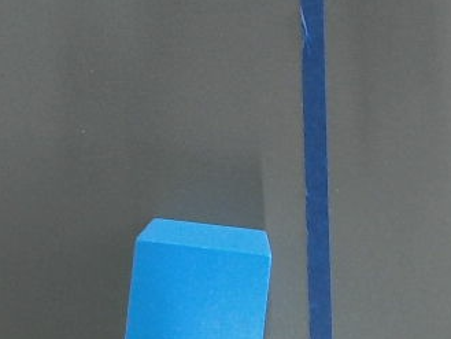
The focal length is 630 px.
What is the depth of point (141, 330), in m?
0.24
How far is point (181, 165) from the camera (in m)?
0.28
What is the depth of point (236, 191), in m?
0.28
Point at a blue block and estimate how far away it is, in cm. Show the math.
Location: (199, 275)
Edge pixels: (131, 292), (264, 307)
Size in pixels = sqrt((264 - 131)**2 + (307 - 292)**2) = 134 px
True size ~ 5.0 cm
Distance = focal length * true size / size in pixels = 630 * 5.0 / 134 = 23.5 cm
